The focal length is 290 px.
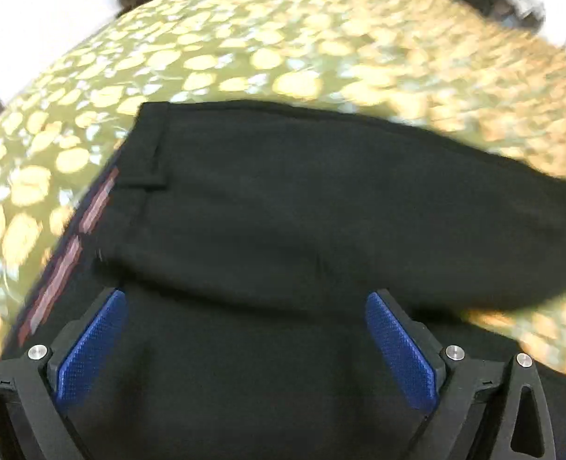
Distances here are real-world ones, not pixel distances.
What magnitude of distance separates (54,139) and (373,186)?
1.077 ft

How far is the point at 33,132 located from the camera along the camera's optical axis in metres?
0.24

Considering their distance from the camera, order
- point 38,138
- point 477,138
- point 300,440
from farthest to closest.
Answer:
point 477,138
point 38,138
point 300,440

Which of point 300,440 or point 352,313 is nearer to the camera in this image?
point 300,440

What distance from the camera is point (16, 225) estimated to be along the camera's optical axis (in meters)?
0.17

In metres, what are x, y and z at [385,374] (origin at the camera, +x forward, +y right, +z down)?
(0.141, 0.060, 0.082)

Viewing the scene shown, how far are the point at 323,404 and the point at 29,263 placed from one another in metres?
0.23

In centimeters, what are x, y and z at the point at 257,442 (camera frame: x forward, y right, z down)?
(12.0, -0.9, 11.2)

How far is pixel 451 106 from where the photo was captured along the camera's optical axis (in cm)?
31.1

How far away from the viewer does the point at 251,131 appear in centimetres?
24.3

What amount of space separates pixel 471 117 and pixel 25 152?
0.56 metres

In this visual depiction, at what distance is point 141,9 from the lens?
1.601 feet

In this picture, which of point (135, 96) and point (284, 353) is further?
point (135, 96)

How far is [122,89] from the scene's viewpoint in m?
0.28

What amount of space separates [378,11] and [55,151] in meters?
0.76

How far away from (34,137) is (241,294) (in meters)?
0.32

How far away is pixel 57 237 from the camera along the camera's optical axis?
17.4 cm

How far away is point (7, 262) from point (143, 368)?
0.515ft

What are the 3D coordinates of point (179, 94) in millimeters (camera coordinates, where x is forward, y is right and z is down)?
(275, -111, -148)

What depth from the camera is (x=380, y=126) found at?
26.7cm

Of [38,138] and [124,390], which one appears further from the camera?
[38,138]

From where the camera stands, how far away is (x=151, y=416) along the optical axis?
118 mm

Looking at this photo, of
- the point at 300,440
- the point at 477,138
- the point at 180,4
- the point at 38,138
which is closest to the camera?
the point at 300,440
